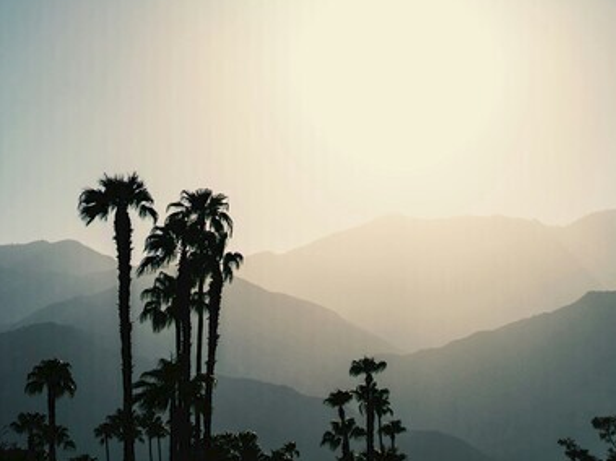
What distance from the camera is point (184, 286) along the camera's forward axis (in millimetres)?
69471

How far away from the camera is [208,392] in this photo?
241 ft

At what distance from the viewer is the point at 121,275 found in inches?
2299

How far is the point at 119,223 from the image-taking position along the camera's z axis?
5992cm

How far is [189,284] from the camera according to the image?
70334 mm

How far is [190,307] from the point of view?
74219mm
